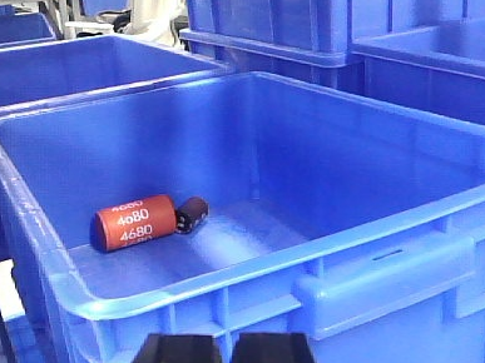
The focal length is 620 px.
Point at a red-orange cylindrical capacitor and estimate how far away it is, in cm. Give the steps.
Pixel: (144, 219)
Edges: (94, 233), (174, 211)
Apparent size = √((174 - 94)² + (233 - 211)²) = 83 px
Real size ≈ 8.6 cm
Depth = focal length · real size / apparent size = 620 · 8.6 / 83 = 64.2 cm
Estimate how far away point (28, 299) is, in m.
0.55
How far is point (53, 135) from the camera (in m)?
0.65
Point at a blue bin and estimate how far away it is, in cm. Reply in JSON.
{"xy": [384, 230], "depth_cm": 31.2}
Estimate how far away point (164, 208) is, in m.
0.67
